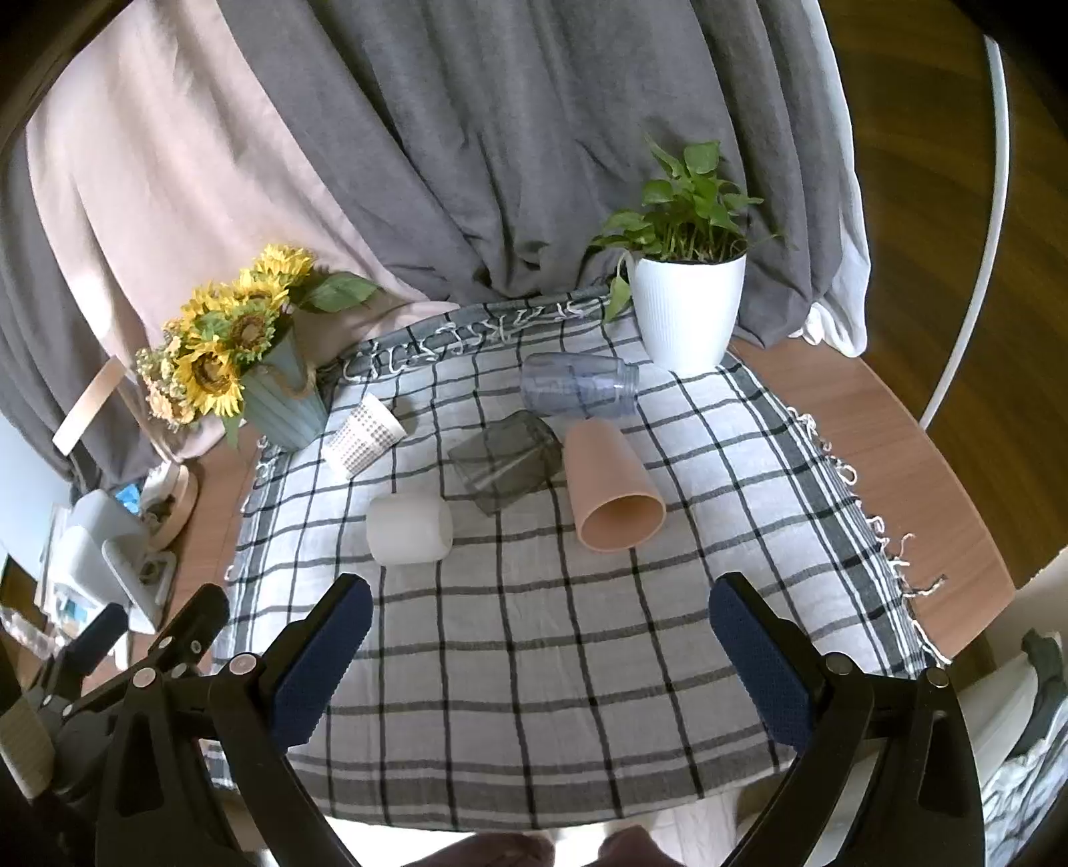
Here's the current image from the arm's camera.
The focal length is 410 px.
how long the tan cup at (602, 465) is? Give it in centimeters. Reply in plain English.

I make the tan cup at (602, 465) about 12.0cm.

I'm curious how wide the tan cup at (602, 465) is. Give it in centimeters. Reply in plain English.

Something like 6.6cm.

Say which is nearer to the lens: the white cup at (409, 528) or the checked cloth. Reply in plain English.

That would be the checked cloth.

What's the length of the vector from the white plant pot at (684, 305) to the checked cloth at (532, 678)? Give it in centimeters. Reply in plain English.

Just about 38.5cm.

